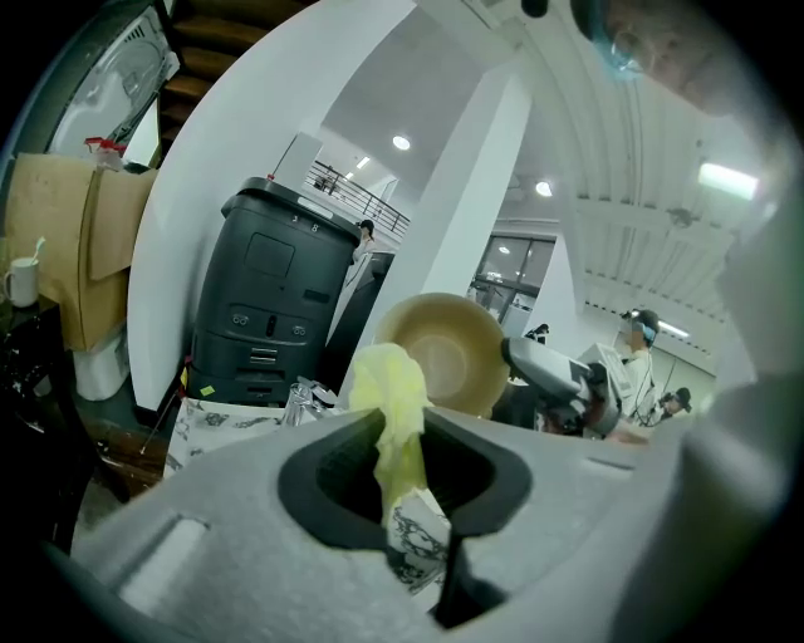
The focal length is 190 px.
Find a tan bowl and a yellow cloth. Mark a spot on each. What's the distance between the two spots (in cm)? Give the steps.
Tan bowl: pixel (445, 332), depth ≈ 18.0 cm
Yellow cloth: pixel (390, 382), depth ≈ 10.4 cm
Offset across the image ≈ 5.4 cm
Depth offset = 18.0 - 10.4 = 7.6 cm
Distance = sqrt(offset across the image^2 + depth offset^2) = sqrt(5.4^2 + 7.6^2) = 9.3 cm
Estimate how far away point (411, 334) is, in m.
0.182
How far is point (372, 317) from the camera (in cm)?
73.9
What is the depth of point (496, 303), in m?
5.764
